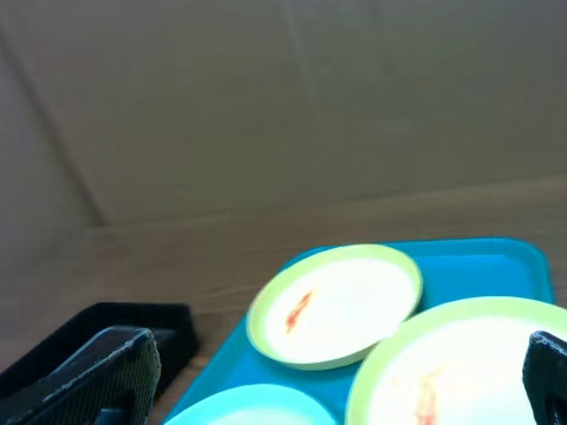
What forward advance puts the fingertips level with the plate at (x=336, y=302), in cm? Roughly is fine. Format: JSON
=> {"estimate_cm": 27}
